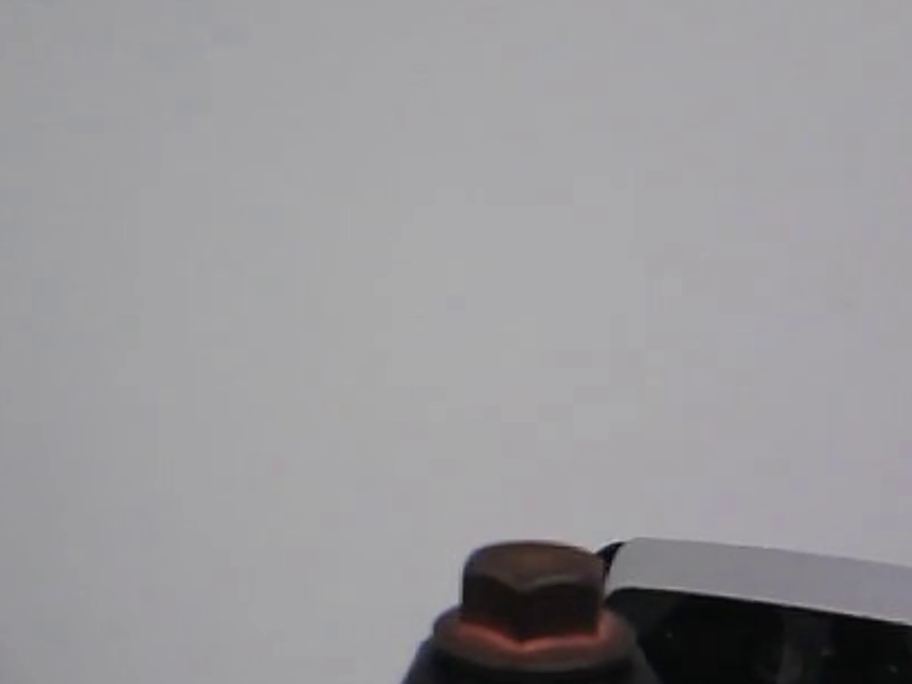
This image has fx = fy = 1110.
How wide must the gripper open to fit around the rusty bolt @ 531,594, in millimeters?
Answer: I'd put it at 14 millimeters.
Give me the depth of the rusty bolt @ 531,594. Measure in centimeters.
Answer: The depth is 10.6 centimeters.
